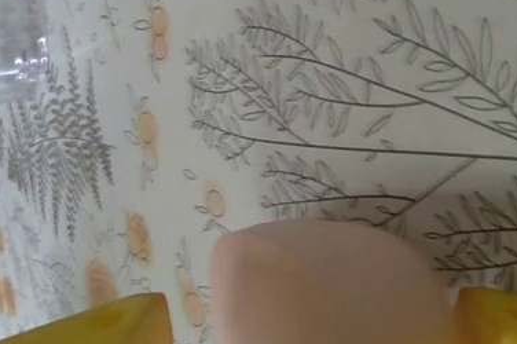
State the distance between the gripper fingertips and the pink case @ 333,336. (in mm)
5 mm
